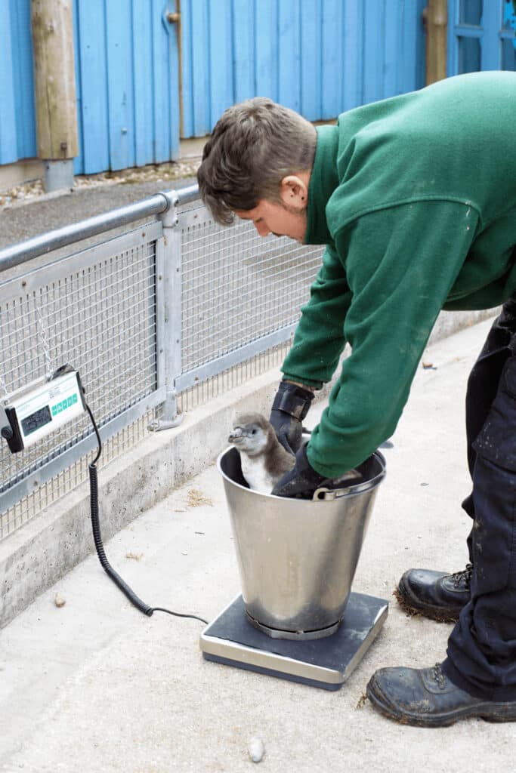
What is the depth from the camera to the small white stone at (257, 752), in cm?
271.5
